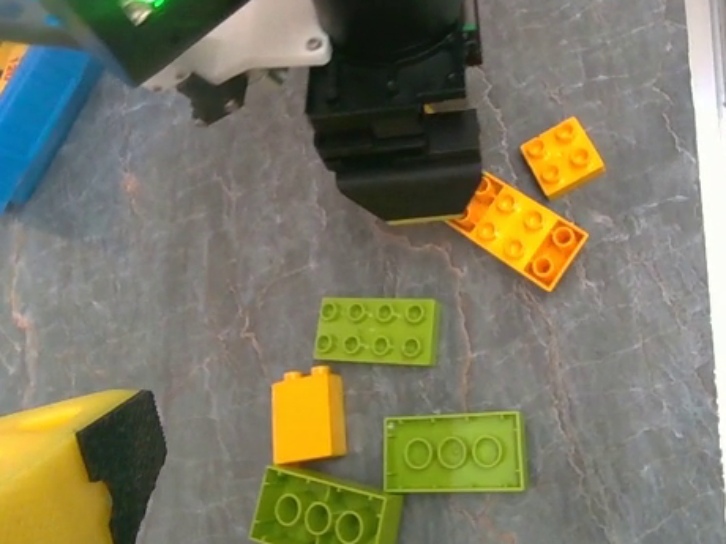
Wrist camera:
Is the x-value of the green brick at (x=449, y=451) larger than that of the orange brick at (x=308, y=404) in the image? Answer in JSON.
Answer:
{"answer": "yes"}
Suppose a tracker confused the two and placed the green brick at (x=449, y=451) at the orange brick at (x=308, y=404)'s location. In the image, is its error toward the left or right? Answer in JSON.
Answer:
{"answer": "left"}
